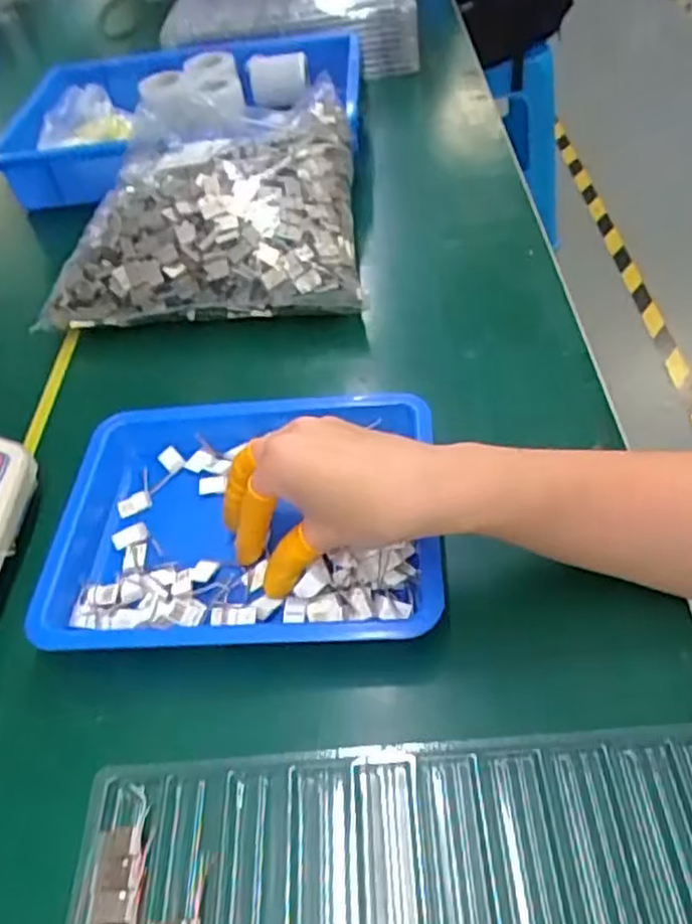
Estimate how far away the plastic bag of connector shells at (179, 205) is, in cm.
61.4
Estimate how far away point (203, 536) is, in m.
0.406
